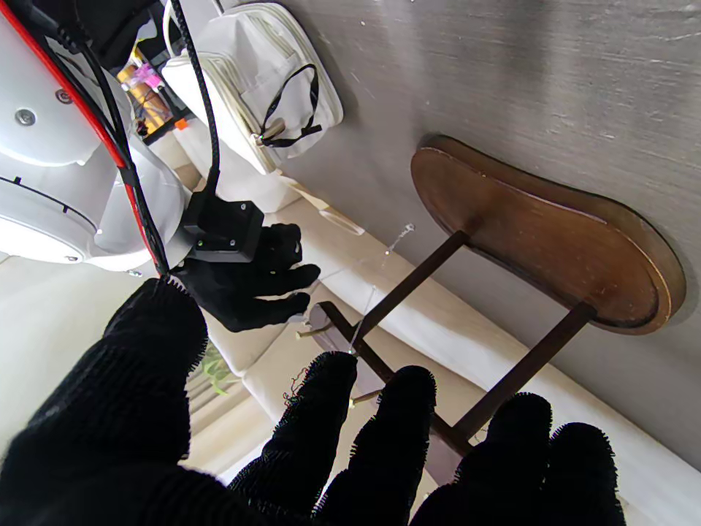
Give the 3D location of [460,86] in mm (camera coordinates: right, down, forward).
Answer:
(73, -116, 271)

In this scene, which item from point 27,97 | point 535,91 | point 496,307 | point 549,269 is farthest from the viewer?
point 496,307

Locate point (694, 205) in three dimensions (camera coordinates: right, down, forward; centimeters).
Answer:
(16.4, -2.7, 19.4)

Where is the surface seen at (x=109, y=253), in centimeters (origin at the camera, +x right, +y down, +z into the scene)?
(-14.6, -0.6, 23.9)

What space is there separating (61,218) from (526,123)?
260 millimetres

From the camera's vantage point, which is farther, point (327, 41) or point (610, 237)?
point (327, 41)

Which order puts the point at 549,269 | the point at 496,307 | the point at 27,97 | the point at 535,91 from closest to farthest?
the point at 27,97 < the point at 535,91 < the point at 549,269 < the point at 496,307

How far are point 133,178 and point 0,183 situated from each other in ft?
0.19

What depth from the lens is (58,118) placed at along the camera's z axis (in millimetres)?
183

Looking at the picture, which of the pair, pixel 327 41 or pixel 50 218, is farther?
pixel 327 41

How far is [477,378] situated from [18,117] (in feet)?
1.65

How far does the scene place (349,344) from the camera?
0.35 meters

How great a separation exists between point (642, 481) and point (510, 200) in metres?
0.32

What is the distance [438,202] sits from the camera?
0.40 m

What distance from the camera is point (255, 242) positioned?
0.28m

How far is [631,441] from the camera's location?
39.6cm

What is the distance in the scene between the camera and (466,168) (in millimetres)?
308

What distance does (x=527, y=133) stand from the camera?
0.823ft

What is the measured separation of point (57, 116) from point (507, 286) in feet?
1.29

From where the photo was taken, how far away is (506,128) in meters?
0.26

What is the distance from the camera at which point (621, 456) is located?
39.3 cm

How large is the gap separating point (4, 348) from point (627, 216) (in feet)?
2.98

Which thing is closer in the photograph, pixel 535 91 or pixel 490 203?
pixel 535 91
